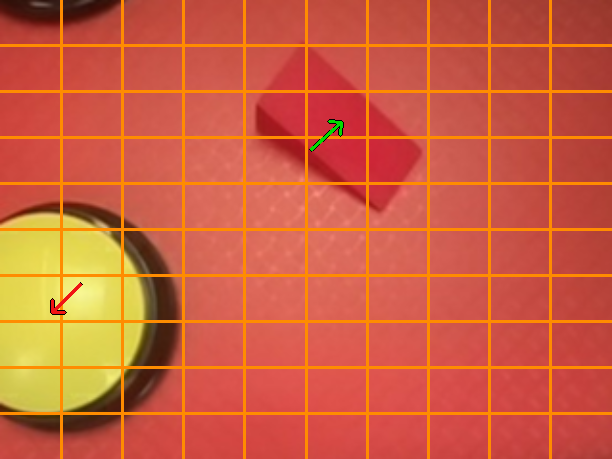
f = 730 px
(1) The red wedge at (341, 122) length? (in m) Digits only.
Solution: 0.064
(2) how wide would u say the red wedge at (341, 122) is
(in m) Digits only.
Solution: 0.032
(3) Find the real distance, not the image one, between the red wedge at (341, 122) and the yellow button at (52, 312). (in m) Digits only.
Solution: 0.125
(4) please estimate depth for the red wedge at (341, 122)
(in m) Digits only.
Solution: 0.271
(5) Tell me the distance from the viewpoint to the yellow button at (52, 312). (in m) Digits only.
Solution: 0.251
